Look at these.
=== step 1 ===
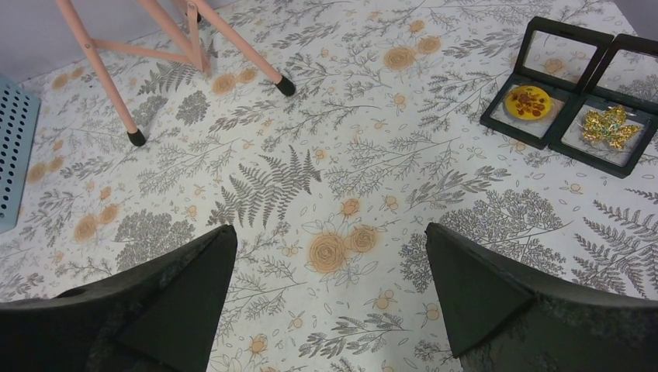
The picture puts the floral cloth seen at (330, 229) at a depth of 371 mm.
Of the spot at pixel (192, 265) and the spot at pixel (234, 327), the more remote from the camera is the spot at pixel (234, 327).
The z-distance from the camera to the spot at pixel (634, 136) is 314 mm.
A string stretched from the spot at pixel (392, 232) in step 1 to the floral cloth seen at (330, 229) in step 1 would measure 68 mm.
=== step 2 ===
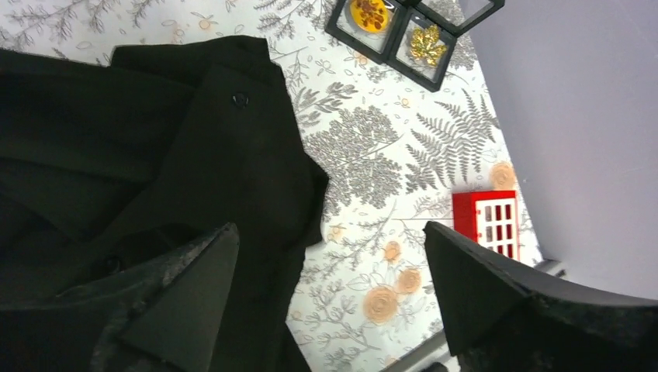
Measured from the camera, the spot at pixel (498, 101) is 416 mm away.
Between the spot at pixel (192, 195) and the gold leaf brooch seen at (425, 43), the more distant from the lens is the gold leaf brooch seen at (425, 43).
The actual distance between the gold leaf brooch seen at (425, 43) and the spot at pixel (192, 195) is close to 285 mm.
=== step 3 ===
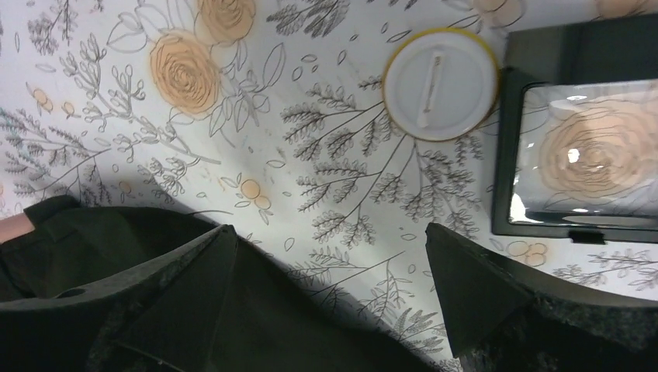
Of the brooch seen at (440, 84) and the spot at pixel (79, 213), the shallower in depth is the brooch seen at (440, 84).
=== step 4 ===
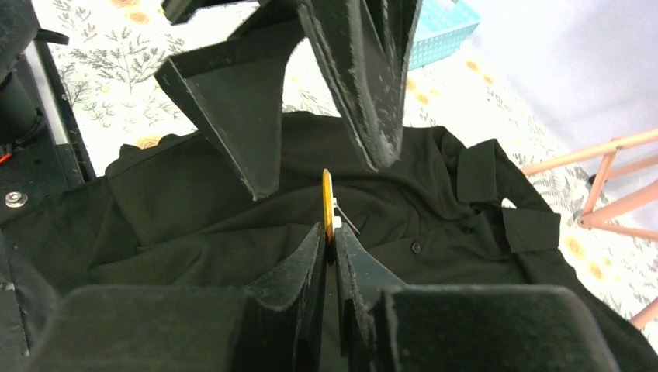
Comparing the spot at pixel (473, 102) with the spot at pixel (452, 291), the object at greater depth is the spot at pixel (473, 102).
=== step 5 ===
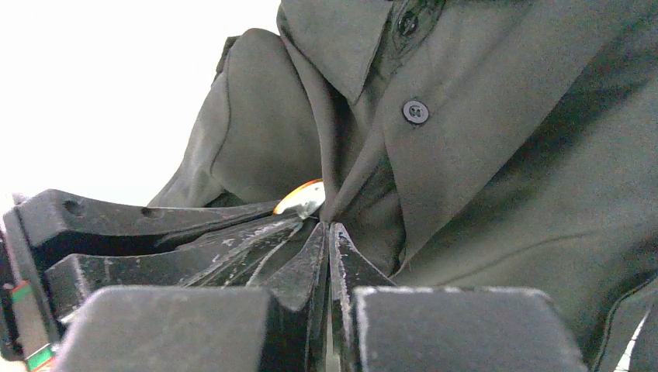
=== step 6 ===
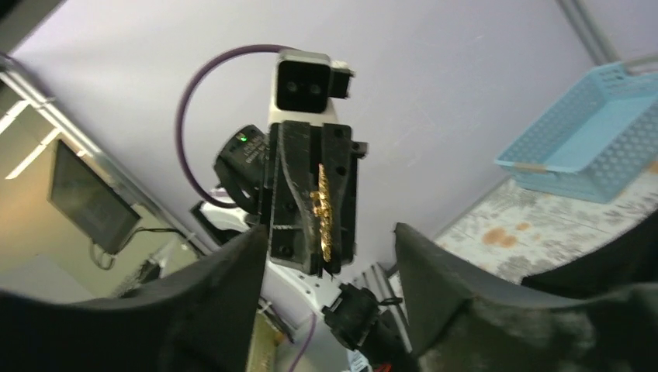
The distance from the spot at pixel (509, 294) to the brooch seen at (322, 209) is 121 mm.
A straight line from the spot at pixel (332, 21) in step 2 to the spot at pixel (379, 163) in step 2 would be 149 mm long.
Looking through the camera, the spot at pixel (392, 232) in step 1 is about 350 mm away.
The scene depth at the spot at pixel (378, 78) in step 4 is 114 mm.
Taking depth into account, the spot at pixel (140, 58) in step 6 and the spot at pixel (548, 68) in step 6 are 936 mm apart.
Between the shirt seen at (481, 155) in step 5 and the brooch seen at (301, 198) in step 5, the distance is 99 mm.
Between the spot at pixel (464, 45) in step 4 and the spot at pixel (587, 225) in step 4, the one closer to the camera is the spot at pixel (587, 225) in step 4.
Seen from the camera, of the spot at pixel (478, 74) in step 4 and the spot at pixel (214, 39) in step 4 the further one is the spot at pixel (478, 74) in step 4.
